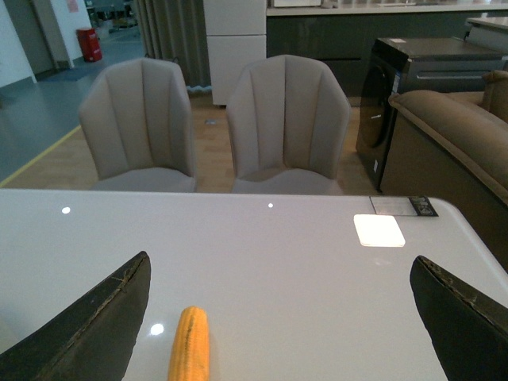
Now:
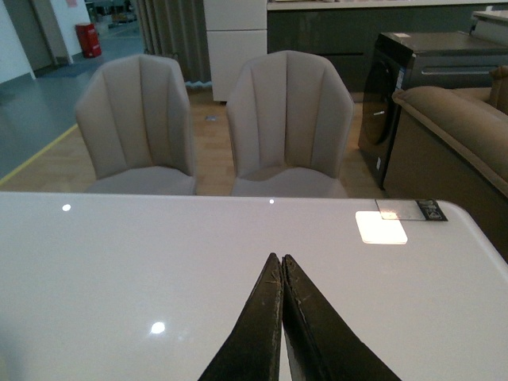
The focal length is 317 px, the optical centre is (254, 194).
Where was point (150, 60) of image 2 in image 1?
[152, 64]
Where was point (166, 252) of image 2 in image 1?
[169, 246]
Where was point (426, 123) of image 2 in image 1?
[421, 126]
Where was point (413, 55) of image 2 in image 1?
[409, 60]
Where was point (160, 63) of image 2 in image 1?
[162, 66]
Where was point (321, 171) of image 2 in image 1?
[318, 172]
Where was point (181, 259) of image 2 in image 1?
[184, 252]
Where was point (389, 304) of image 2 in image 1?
[382, 293]
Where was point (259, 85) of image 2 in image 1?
[259, 88]
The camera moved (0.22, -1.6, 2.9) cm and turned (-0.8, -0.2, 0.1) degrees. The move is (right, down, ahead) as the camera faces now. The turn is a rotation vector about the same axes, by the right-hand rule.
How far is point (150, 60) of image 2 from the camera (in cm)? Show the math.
Match in image 1: (152, 64)
Lens distortion: small
Corrected for the turn = (152, 64) rotated by (0.8, 0.2, -0.1) degrees = (152, 59)
Parallax in x = 152 − 150 = 2 px, too small to triangulate
Depth by eye ≈ 118.0 cm
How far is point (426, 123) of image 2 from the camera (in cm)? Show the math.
Match in image 1: (421, 126)
Lens distortion: small
Corrected for the turn = (421, 126) rotated by (0.8, 0.2, -0.1) degrees = (423, 121)
Parallax in x = 423 − 426 = -3 px, too small to triangulate
Depth by eye ≈ 139.3 cm
